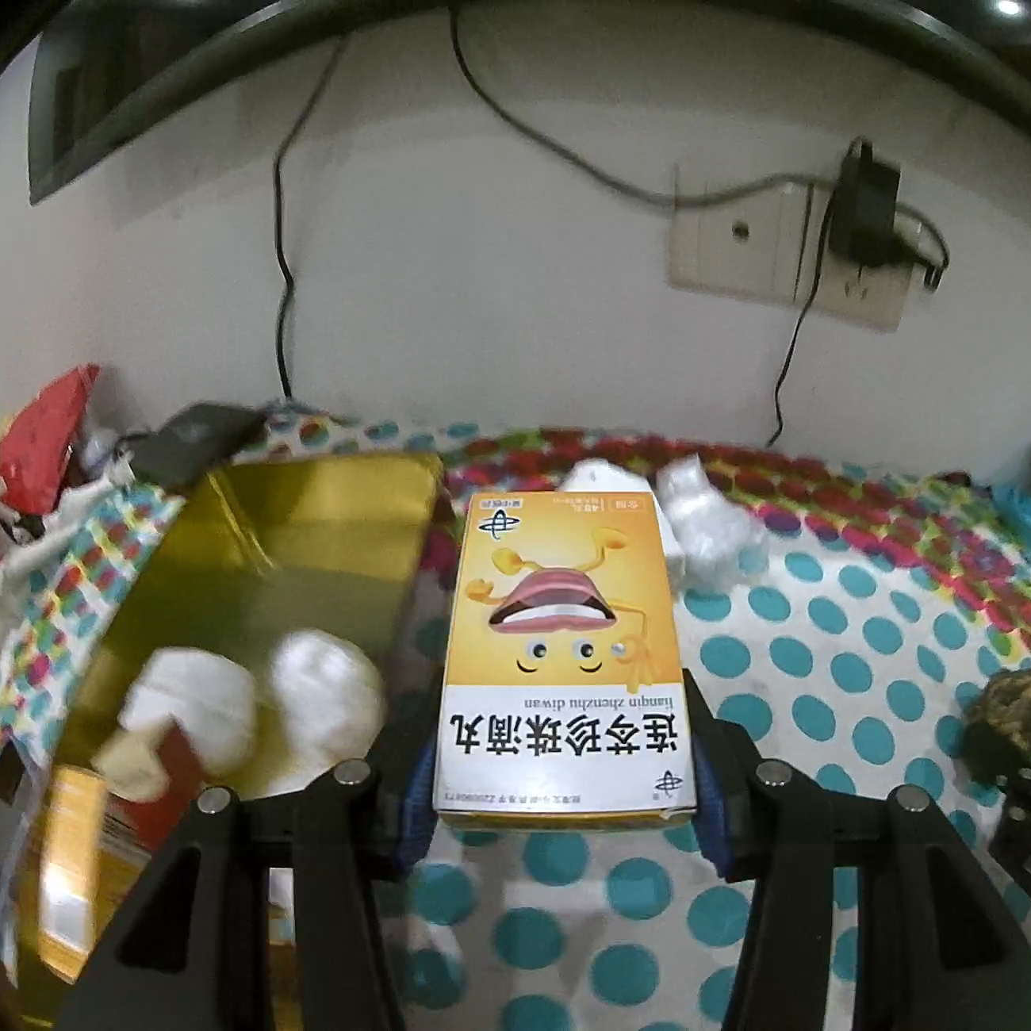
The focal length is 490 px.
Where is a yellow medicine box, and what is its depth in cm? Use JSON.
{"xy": [563, 659], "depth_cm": 10.1}
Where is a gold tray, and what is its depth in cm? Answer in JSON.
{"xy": [270, 548], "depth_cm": 25.8}
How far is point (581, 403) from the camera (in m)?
0.349
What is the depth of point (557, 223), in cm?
26.0
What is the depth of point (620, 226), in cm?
25.6
